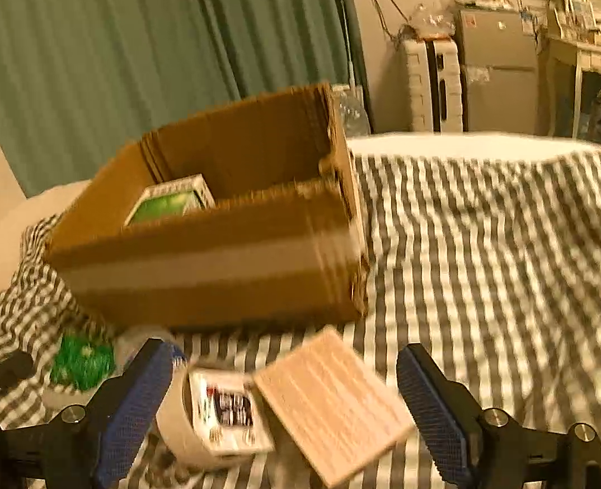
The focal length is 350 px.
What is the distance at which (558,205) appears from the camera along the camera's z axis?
0.948ft

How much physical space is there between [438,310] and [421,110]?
1.535 m

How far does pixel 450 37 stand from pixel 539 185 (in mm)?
1433

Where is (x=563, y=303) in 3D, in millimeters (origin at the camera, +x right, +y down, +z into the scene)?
(230, 49, 234)

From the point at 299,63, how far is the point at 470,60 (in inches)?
42.25

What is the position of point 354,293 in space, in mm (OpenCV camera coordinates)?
(42, 38, 265)

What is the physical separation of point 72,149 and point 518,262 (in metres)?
1.326

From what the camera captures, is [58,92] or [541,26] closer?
[58,92]

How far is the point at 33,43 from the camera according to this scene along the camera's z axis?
0.771 meters

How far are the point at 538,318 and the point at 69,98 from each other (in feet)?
4.665

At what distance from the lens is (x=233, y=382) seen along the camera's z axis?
239mm

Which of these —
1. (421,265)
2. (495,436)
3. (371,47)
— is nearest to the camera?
(495,436)

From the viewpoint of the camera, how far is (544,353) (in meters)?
0.218

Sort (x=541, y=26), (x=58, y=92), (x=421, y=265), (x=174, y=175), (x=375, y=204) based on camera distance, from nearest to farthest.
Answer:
1. (x=421, y=265)
2. (x=375, y=204)
3. (x=174, y=175)
4. (x=58, y=92)
5. (x=541, y=26)

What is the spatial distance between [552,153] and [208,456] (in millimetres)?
594

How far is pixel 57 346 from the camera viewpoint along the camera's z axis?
13.14 inches

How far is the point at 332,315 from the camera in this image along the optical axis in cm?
28.4

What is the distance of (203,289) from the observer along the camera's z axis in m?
0.260

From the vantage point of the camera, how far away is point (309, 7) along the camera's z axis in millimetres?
1709

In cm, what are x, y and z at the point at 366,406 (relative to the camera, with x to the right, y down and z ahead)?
(4.4, 10.6, 20.7)

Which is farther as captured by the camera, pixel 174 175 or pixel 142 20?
pixel 142 20

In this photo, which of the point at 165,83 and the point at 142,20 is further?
the point at 165,83

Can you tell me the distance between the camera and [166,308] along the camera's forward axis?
0.908ft
